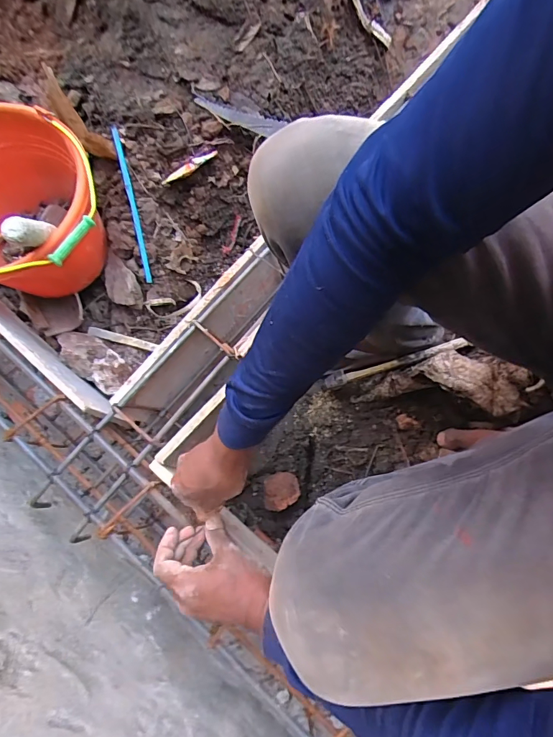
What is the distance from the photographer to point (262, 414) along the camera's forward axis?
14.00 inches

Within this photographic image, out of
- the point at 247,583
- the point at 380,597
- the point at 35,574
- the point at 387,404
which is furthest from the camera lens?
the point at 387,404

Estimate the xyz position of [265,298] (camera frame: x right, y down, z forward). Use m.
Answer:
(-0.019, -0.127, 0.749)

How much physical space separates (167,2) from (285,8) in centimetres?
21.1

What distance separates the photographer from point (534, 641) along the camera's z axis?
253mm

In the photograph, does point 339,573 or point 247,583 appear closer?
point 339,573

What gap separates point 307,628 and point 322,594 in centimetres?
2.2

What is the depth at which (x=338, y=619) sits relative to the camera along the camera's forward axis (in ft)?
0.82

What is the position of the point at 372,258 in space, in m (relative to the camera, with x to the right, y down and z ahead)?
(0.058, -0.067, 0.249)

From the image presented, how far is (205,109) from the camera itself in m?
0.70

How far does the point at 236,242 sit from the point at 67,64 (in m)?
0.50

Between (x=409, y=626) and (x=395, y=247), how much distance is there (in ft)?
0.74

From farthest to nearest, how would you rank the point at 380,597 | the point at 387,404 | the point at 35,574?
the point at 387,404 → the point at 35,574 → the point at 380,597

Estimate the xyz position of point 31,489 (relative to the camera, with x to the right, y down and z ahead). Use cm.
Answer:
(-36.7, 18.1, 63.1)

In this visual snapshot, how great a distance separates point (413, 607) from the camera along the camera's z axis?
9.98 inches

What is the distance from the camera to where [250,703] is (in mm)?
557

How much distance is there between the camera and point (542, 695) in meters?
0.27

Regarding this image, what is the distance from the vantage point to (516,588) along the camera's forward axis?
0.864 feet

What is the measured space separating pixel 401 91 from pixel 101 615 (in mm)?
876

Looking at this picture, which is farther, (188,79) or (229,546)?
(188,79)

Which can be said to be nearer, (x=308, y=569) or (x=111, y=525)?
(x=308, y=569)

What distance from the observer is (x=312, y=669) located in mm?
260

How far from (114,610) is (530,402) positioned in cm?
61.3
